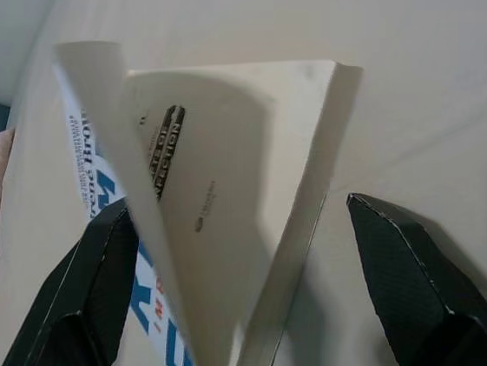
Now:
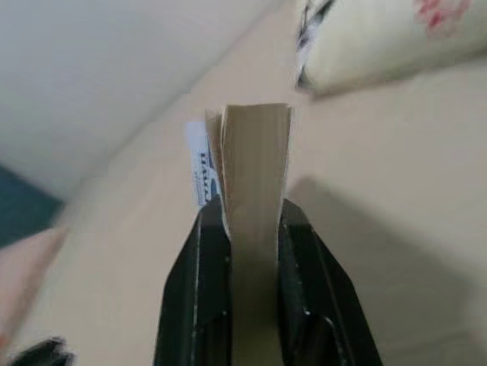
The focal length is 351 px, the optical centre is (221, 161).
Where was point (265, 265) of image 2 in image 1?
moved
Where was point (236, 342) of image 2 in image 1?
on the gripper
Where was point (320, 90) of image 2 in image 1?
out of view
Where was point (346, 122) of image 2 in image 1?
out of view
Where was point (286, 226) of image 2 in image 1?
on the gripper
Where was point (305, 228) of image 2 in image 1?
on the gripper
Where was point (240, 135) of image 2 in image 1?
moved
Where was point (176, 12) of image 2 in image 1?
out of view
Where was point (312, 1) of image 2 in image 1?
out of view
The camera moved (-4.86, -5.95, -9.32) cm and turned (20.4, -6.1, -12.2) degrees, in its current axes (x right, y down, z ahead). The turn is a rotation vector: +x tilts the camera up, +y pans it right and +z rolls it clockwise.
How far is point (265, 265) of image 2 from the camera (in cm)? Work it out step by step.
Match in image 1: it moved, so can't triangulate
Depth ≈ 7.6 cm
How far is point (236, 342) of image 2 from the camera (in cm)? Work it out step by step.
Match in image 1: it moves with the camera, so can't triangulate
Depth ≈ 7.2 cm
